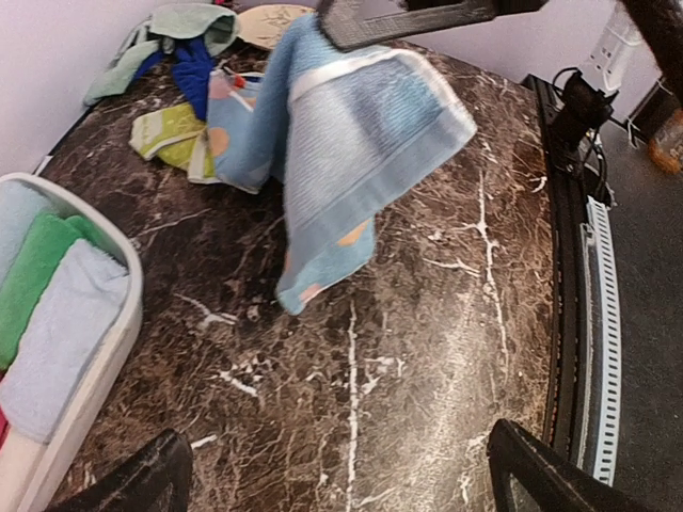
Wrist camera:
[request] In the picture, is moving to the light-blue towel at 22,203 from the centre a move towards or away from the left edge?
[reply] towards
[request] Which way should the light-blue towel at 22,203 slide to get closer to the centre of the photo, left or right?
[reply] right
